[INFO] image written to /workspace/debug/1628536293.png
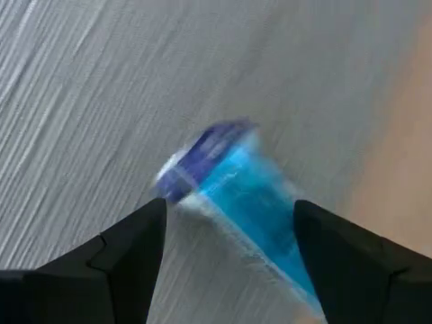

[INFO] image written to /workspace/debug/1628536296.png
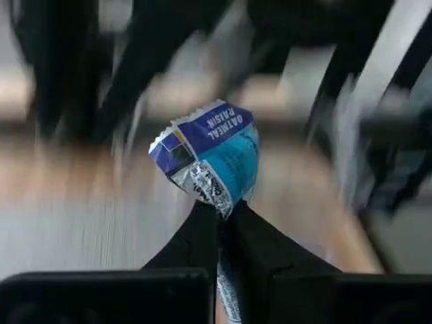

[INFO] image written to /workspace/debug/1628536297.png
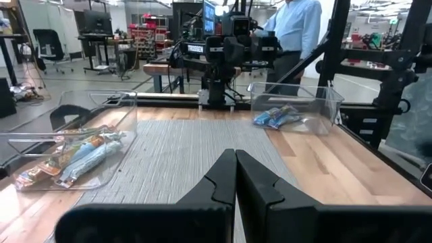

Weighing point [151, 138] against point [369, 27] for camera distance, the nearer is point [151, 138].
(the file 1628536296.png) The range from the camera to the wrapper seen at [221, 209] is 93 millimetres.
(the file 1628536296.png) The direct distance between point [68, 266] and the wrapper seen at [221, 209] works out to 255 millimetres.
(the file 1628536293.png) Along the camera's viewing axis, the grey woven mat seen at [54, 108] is 111 millimetres out.
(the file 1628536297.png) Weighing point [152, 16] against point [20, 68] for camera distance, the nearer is point [20, 68].
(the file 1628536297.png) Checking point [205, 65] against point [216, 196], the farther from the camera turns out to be point [205, 65].
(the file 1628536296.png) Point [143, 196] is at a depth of 350 millimetres.
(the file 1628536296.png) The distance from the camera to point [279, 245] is 71 millimetres.
